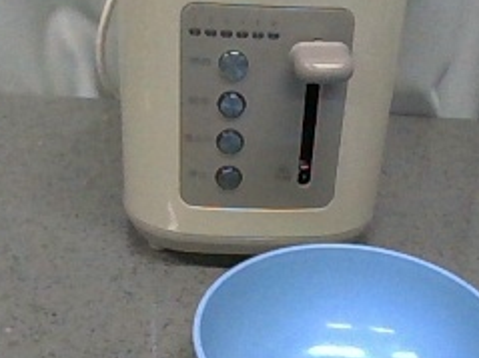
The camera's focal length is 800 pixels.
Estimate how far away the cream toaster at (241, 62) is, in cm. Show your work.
True size ≈ 14.6 cm
Edge pixels: (119, 62), (395, 62)
Size in pixels = 395 - 119 = 276 px
Depth = focal length * true size / size in pixels = 800 * 14.6 / 276 = 42.3 cm
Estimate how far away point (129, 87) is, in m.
0.43
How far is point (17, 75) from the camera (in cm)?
69.4
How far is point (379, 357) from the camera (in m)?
0.40
